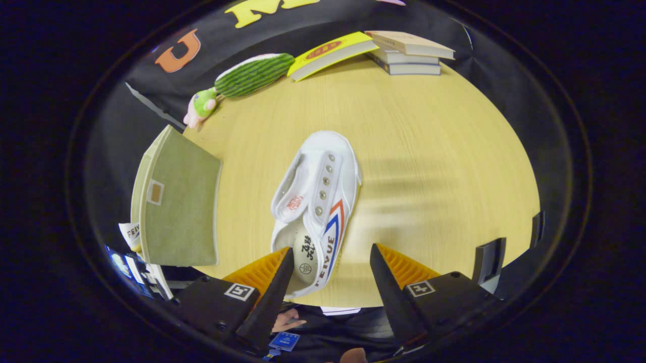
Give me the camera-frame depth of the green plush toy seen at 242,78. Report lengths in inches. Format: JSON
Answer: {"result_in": 13.4}
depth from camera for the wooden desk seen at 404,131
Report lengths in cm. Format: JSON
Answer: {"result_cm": 24.0}
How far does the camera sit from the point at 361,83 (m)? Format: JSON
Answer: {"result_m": 0.313}
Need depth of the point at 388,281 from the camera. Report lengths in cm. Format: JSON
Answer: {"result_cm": 8.6}
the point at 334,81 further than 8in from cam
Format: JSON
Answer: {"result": true}
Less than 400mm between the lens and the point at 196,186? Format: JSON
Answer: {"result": true}
